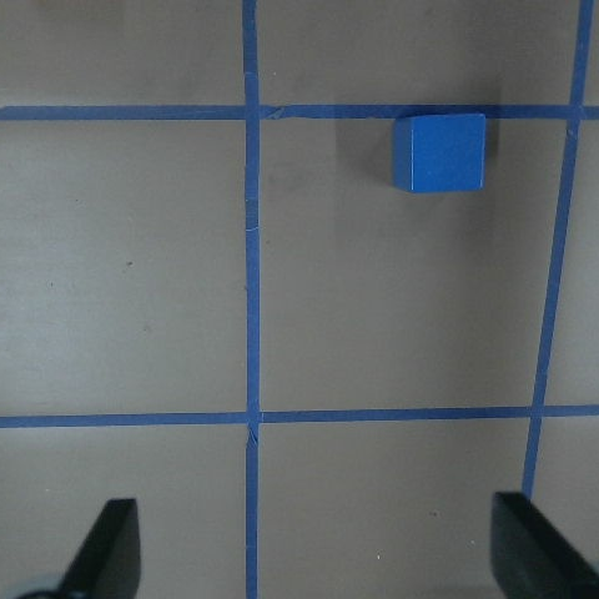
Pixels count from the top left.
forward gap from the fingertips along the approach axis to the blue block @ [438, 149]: 23.7 centimeters
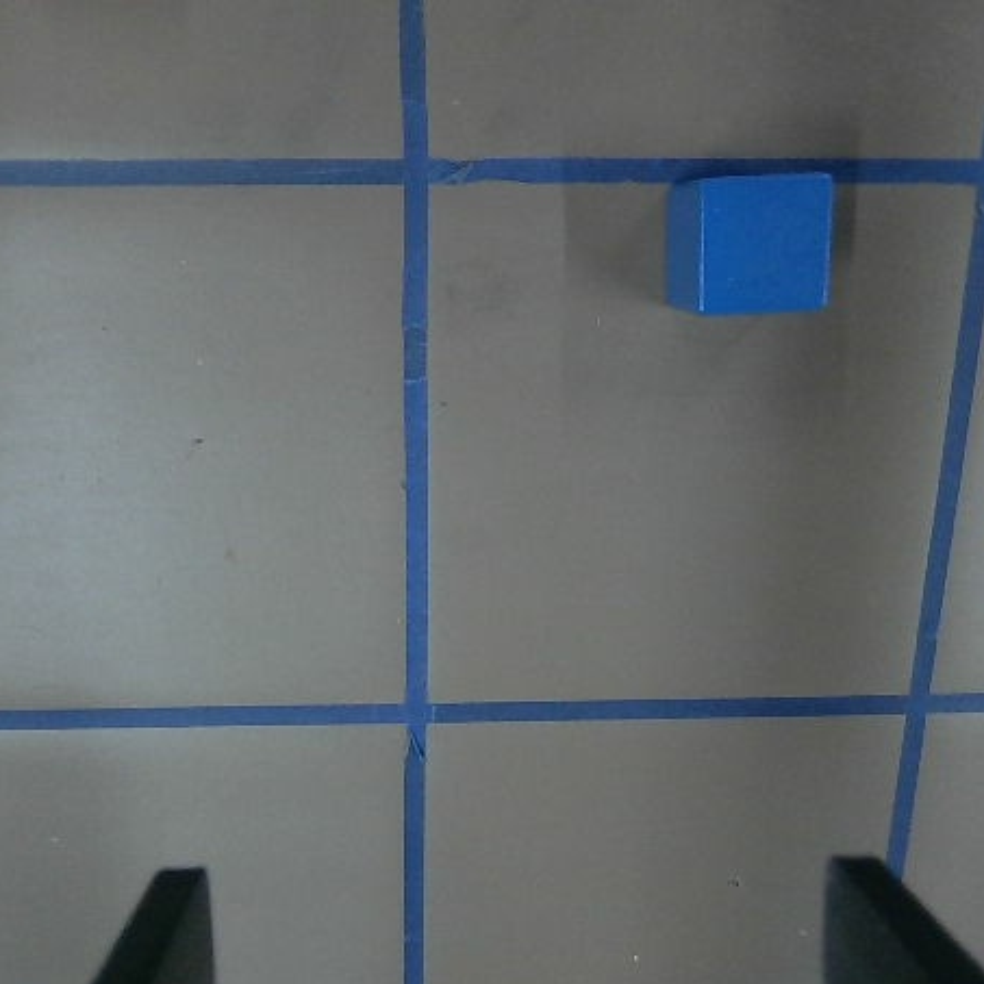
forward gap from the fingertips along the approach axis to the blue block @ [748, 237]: 22.8 centimeters
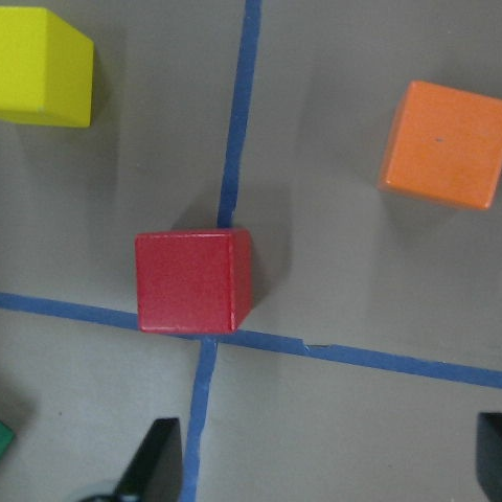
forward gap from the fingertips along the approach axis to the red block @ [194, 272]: 7.8 centimeters
